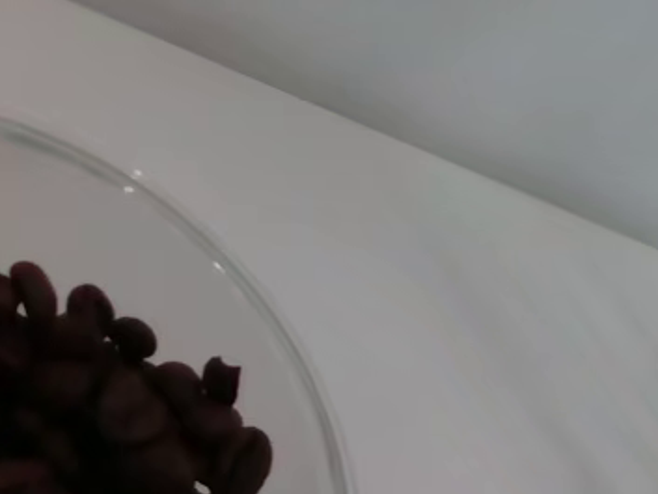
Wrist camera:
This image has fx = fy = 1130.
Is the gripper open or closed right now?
I can't tell, because no gripper fingers are visible in the photo.

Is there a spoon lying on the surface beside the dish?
No, there's no spoon there.

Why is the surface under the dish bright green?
It's white, not green.

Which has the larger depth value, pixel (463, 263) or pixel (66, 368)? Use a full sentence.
Of pixel (463, 263) and pixel (66, 368), the more remote from the camera is pixel (463, 263).

